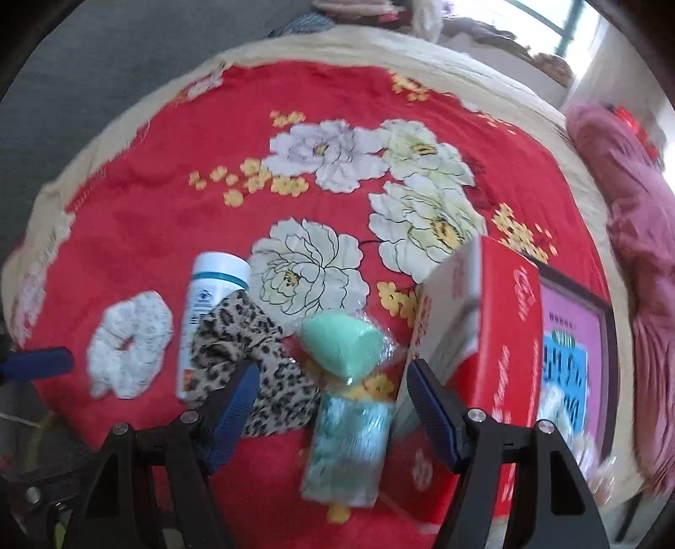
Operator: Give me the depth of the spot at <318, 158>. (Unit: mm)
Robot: Around 288 millimetres.
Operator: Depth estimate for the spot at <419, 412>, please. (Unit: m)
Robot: Close to 0.096 metres.
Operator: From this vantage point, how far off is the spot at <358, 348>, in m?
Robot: It's about 0.160 metres away.
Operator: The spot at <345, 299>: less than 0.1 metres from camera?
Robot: No
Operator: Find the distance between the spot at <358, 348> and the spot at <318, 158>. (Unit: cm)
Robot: Straight line: 24.2 centimetres.
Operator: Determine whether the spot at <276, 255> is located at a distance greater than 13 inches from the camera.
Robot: No
